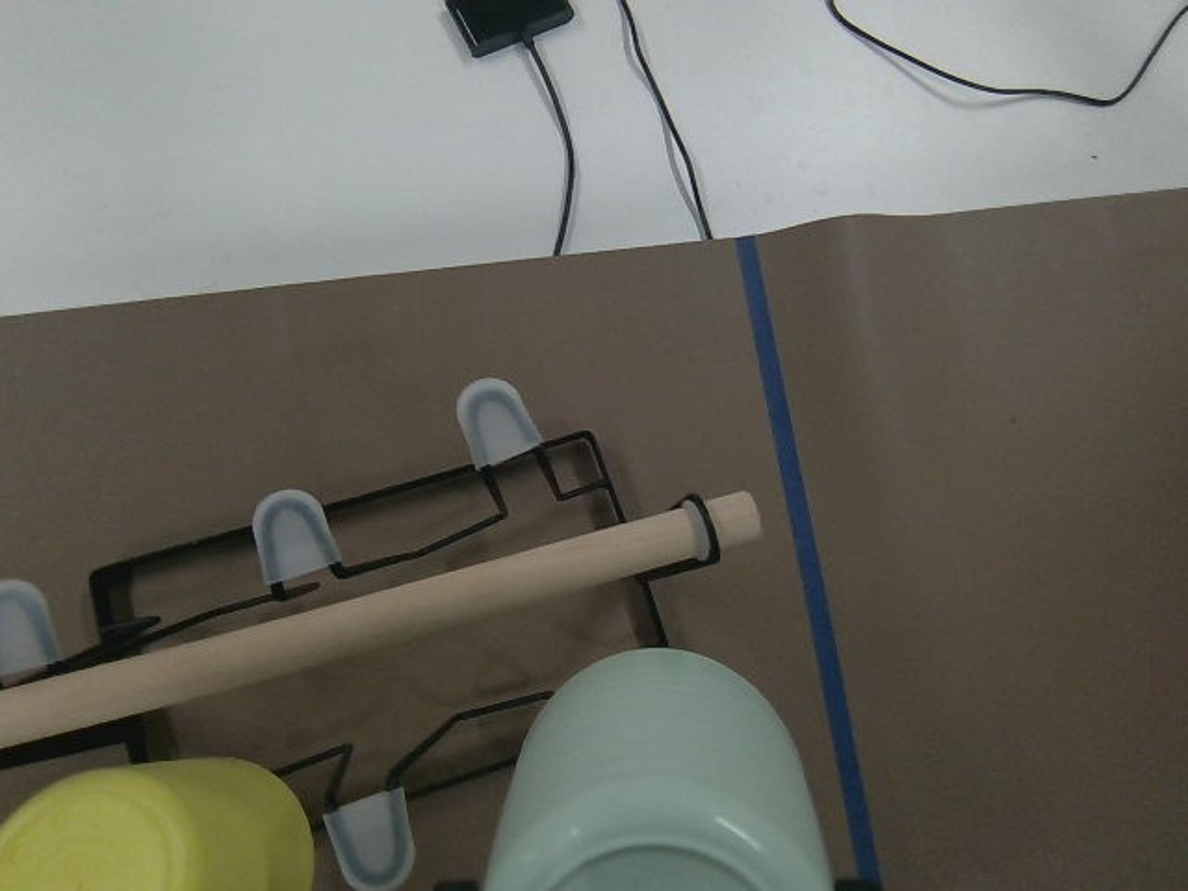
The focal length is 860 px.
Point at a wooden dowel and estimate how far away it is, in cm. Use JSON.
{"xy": [182, 672], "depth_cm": 21.1}
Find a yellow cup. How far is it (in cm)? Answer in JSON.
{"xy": [205, 825], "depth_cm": 23.0}
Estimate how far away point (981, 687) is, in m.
0.407
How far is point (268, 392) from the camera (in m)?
0.404
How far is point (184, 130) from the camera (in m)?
0.534
